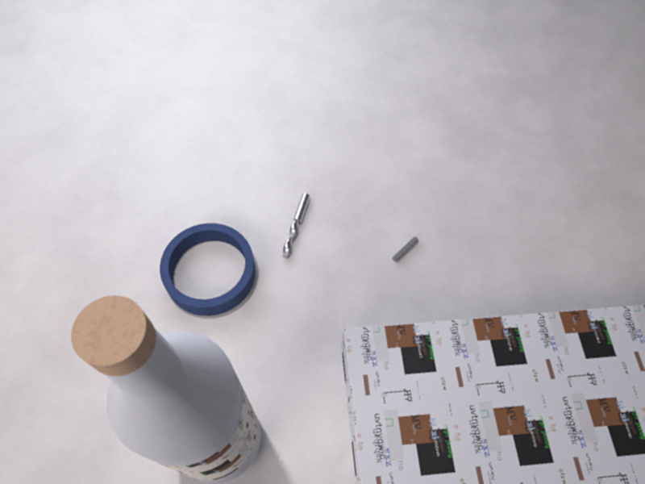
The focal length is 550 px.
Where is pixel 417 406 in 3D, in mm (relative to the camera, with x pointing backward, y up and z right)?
(-457, -137, 79)

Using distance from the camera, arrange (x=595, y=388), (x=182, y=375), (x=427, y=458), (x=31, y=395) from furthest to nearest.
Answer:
(x=31, y=395), (x=595, y=388), (x=427, y=458), (x=182, y=375)

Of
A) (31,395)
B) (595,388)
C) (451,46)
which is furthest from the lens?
(451,46)

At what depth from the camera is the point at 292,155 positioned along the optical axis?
63.6 centimetres

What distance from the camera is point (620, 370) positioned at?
1.556 ft

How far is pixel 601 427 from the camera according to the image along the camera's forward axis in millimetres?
452

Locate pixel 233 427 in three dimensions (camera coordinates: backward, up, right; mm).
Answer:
(-342, -116, -56)

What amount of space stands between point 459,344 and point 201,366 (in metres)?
0.263

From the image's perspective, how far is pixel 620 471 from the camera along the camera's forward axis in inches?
17.17

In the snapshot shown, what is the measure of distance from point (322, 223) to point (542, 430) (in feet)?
0.953

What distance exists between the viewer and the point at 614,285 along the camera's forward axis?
0.567m

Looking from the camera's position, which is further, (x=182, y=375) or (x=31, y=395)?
(x=31, y=395)

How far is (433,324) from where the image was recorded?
1.608 ft

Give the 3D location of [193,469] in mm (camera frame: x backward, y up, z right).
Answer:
(-363, -152, -86)

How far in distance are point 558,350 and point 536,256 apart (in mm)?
130

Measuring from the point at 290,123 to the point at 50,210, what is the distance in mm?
287

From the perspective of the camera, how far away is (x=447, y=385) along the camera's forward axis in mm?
465

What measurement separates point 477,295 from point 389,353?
0.136 metres

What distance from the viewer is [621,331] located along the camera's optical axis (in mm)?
491

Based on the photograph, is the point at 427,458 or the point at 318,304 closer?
the point at 427,458

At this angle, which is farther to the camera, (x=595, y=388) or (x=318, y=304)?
(x=318, y=304)

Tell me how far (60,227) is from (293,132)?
27.9 centimetres

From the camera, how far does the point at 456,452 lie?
0.440m
